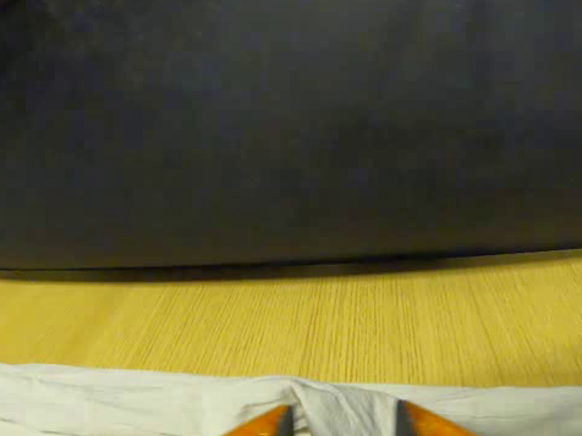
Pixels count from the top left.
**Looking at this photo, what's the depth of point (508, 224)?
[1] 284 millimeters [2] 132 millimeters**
1

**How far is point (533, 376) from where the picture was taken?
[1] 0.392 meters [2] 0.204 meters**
2

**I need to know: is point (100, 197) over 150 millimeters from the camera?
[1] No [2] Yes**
2

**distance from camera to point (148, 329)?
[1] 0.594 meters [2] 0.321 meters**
2

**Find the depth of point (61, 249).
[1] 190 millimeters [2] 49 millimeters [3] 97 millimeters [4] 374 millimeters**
4

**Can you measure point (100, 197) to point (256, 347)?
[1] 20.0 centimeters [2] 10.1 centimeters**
1

